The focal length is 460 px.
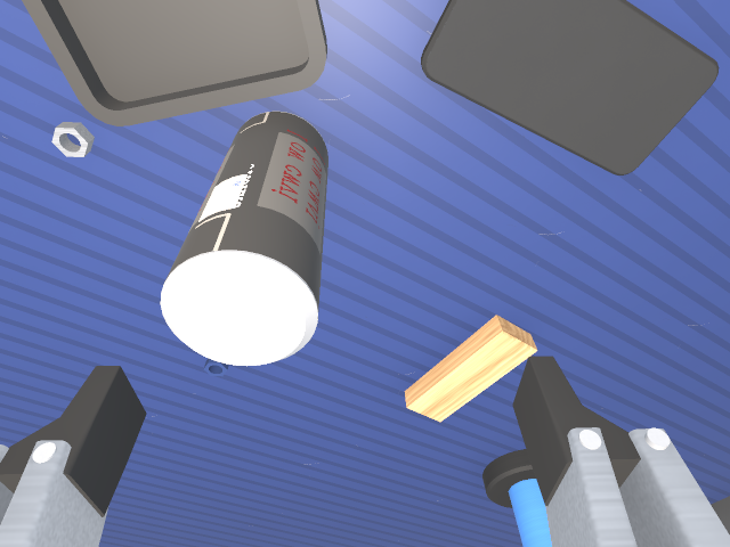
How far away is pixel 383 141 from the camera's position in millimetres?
257

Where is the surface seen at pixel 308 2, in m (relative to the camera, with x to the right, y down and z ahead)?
(-0.025, -0.118, 0.200)

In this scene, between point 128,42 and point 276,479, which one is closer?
point 128,42

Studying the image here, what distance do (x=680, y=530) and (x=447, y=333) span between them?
10.47 inches

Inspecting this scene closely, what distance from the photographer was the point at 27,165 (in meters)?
0.259

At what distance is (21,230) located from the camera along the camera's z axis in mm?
285

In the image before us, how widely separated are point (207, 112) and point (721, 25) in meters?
0.262

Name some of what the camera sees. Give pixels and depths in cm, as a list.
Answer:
- can [254, 247]: 14.5 cm
- block [470, 369]: 35.2 cm
- nut [67, 145]: 24.8 cm
- phone [572, 72]: 22.9 cm

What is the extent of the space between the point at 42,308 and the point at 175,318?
0.782 feet

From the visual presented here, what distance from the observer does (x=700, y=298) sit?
340 mm

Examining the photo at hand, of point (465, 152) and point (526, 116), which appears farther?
point (465, 152)

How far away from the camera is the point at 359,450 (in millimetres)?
454

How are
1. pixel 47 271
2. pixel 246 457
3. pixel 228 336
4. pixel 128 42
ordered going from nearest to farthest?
pixel 228 336
pixel 128 42
pixel 47 271
pixel 246 457

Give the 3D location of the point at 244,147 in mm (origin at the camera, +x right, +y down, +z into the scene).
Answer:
(-54, -57, 207)

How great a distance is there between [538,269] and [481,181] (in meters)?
0.085

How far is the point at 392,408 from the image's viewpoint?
413mm

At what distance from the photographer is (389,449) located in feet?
1.493

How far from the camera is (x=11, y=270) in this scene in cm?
30.4
